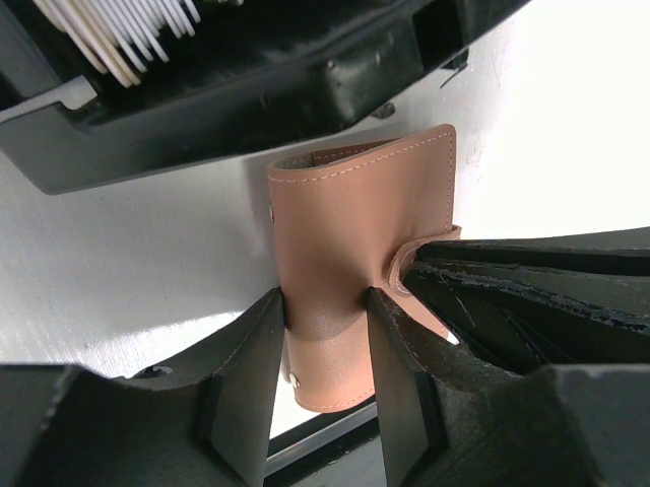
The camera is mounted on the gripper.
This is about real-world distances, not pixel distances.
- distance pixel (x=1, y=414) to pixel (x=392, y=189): 4.6 inches
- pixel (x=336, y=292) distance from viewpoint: 5.5 inches
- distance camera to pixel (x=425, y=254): 5.8 inches
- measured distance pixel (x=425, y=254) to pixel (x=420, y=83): 2.4 inches
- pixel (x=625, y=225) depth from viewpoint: 10.4 inches
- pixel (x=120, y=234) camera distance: 4.5 inches
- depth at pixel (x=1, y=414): 1.2 inches
